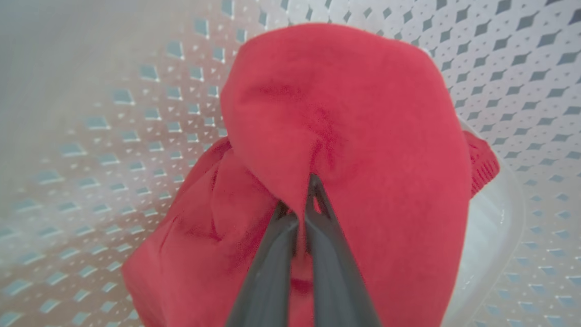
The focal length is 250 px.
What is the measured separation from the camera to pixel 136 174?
0.410ft

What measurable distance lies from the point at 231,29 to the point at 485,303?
0.205 meters

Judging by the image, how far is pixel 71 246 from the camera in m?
0.113

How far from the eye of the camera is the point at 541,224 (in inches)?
5.30

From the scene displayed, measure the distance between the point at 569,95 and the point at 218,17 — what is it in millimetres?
164

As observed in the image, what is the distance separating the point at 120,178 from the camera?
11.9 cm

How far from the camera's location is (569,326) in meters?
0.096

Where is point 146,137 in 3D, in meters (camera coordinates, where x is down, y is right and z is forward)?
(-0.012, -0.066, 0.116)

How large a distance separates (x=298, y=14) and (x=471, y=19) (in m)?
0.086

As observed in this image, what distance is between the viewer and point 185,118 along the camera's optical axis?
0.418ft

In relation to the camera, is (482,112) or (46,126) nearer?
(46,126)

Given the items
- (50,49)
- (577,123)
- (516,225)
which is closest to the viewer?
(50,49)

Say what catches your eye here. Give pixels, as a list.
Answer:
- red garment [351,112]

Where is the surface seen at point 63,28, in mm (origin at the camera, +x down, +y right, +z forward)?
(-36, -60, 66)

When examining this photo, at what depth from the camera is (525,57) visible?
11.3 cm

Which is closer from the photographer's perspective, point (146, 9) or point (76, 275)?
point (146, 9)

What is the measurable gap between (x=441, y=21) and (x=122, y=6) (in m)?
0.144

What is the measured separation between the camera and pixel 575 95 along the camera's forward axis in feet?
0.347
